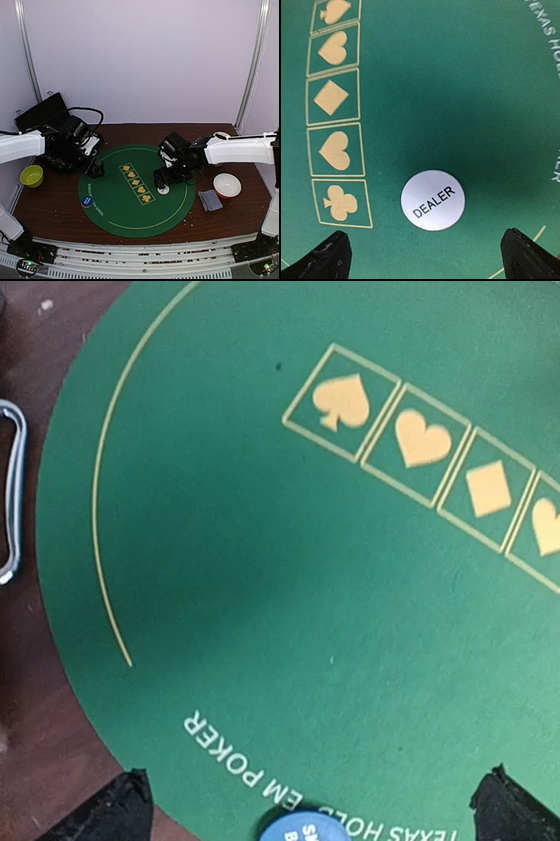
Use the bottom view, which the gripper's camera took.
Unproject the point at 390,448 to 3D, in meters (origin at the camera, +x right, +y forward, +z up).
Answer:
(0.056, 0.212, 0.058)

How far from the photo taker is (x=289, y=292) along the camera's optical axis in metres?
0.220

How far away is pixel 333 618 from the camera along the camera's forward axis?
0.204 m

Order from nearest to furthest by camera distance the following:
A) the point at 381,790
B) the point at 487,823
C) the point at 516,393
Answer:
the point at 487,823
the point at 381,790
the point at 516,393

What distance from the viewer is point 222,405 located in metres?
0.213

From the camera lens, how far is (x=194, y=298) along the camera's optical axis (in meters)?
0.219

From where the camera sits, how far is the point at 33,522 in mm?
208

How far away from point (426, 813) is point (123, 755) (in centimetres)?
16.2

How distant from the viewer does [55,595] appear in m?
0.203

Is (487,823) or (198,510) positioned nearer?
(487,823)

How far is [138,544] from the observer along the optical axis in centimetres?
20.6

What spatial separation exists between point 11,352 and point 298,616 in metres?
0.239

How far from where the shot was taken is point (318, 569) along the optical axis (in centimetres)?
20.6

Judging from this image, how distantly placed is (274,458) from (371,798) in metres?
0.180

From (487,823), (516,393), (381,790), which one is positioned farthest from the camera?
(516,393)

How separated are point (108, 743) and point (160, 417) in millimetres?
169

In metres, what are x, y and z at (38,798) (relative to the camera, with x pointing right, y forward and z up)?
(-0.139, 0.194, -0.131)

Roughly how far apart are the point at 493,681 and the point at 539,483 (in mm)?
114

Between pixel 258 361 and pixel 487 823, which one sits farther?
pixel 258 361

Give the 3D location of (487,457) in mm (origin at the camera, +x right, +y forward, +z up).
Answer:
(111, 212, 57)

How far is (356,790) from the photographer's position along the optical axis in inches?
7.72

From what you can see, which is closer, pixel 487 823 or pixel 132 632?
pixel 487 823

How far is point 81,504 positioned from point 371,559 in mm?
149
